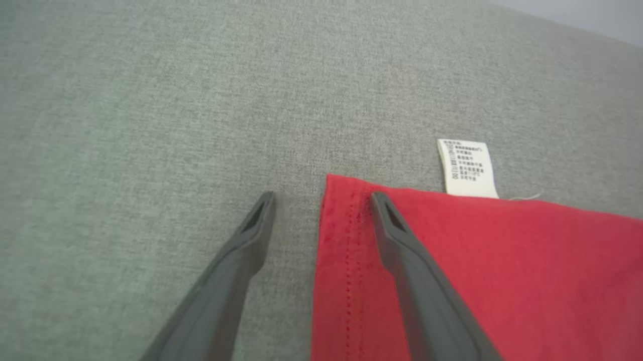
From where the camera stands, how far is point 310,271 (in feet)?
0.29

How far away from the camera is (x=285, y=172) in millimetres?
101

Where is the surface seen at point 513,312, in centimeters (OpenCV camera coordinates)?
(7.4, 5.3, 8.9)

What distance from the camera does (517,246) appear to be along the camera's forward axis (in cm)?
9.7

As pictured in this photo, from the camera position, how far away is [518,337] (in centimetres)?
8.6

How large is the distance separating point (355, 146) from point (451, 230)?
52 mm

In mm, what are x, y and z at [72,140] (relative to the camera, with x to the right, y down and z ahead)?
(-105, -14, 101)

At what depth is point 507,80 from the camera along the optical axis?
0.436ft

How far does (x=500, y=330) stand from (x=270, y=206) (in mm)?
97

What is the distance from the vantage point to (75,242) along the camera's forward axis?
87 mm

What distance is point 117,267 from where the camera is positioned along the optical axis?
0.279 feet

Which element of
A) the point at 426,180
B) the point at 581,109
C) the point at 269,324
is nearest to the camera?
the point at 269,324

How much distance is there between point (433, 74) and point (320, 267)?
113 mm

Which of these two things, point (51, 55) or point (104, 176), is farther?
point (51, 55)

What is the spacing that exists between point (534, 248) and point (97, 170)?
182 mm

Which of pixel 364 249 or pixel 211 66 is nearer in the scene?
pixel 364 249

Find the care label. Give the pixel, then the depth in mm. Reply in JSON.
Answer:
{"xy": [467, 168], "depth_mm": 108}

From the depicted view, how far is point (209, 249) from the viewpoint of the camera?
89 millimetres
